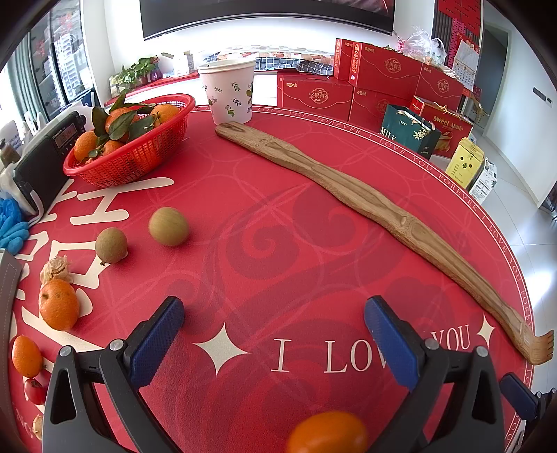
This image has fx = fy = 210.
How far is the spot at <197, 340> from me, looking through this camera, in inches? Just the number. 4.0
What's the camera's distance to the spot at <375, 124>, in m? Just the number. 1.030
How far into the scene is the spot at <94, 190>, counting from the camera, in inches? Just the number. 7.0
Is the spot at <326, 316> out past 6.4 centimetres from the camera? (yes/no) Yes
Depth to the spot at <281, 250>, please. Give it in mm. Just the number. 138
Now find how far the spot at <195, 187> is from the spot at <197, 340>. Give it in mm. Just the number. 123
